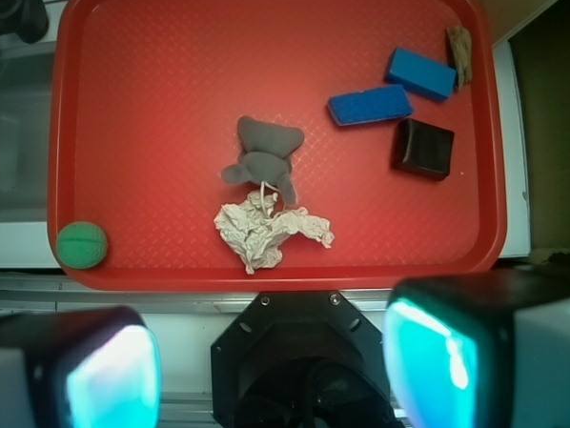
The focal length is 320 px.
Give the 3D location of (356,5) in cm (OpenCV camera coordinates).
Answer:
(7.0, -20.1, 29.4)

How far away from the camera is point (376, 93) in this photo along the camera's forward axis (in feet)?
0.909

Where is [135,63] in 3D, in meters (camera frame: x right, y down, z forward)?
(-0.138, -0.140, 0.279)

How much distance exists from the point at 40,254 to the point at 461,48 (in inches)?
17.28

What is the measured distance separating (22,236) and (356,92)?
33.6 cm

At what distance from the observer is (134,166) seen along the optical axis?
10.77 inches

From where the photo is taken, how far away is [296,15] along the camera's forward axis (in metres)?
0.290

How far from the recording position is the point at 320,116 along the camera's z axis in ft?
0.937

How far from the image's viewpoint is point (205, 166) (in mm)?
277

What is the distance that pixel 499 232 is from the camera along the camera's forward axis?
274mm

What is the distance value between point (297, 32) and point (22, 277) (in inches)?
13.61

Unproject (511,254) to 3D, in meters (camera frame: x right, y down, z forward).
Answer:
(0.213, 0.038, 0.289)

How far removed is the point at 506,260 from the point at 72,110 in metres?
0.426

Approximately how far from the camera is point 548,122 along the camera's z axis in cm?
27.0

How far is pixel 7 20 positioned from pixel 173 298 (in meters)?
0.301

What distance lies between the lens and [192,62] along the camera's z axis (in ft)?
0.925

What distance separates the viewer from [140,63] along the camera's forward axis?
0.916 ft

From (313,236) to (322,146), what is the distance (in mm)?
87
